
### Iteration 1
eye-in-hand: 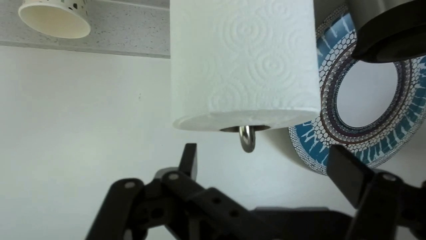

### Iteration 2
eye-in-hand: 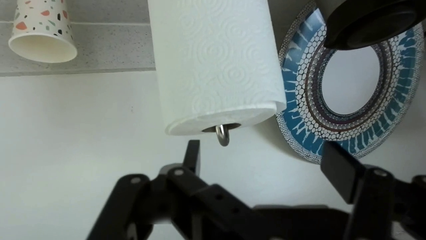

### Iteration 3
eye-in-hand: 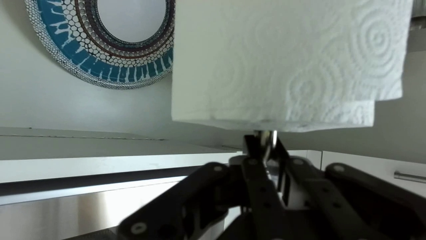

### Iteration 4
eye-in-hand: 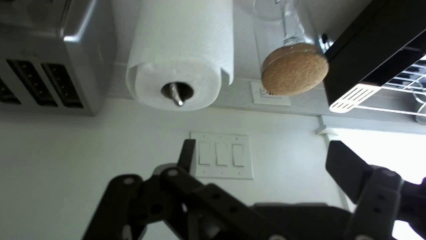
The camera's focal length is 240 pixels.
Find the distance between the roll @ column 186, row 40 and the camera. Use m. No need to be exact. 0.22 m
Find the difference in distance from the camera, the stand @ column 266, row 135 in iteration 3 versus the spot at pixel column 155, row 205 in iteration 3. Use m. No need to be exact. 0.06 m
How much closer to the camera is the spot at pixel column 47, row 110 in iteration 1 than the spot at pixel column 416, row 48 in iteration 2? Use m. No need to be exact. 0.16 m
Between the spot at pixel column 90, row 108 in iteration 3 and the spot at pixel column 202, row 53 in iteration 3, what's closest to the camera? the spot at pixel column 202, row 53 in iteration 3
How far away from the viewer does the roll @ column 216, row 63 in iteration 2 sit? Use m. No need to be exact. 0.20 m
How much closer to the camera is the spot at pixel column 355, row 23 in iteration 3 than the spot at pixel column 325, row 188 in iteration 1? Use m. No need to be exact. 0.50 m
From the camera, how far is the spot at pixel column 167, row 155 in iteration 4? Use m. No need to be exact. 0.62 m
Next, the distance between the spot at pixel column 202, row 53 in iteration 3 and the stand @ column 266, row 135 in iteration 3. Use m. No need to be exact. 0.07 m
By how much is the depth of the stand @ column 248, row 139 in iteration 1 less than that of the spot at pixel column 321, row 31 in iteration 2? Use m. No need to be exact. 0.31 m
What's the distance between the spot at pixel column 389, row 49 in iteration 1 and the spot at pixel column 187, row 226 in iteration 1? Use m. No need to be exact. 0.37 m
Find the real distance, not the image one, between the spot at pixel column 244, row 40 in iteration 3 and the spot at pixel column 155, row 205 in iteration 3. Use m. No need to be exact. 0.08 m
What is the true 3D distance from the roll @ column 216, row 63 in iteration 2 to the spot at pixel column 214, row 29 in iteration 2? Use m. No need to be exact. 0.03 m
